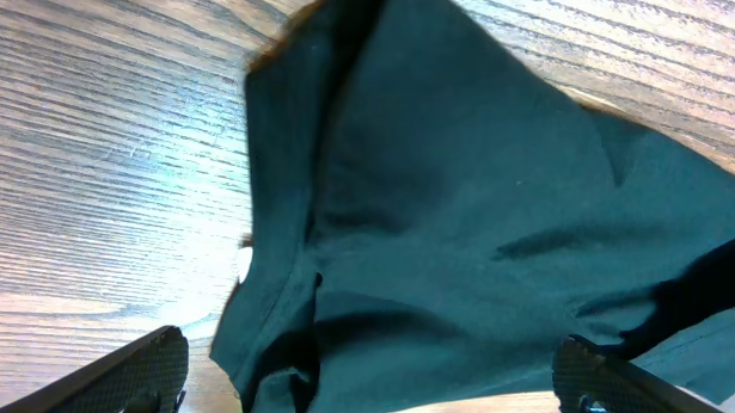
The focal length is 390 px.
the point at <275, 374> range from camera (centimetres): 21.4
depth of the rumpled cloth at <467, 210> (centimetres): 16.0
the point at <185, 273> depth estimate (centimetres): 18.2
